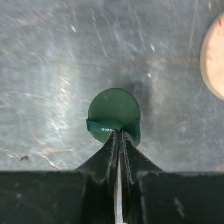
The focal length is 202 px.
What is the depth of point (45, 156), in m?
0.214
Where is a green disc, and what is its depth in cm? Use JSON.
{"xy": [113, 107], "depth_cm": 15.5}
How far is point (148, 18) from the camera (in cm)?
17.4
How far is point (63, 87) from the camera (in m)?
0.194
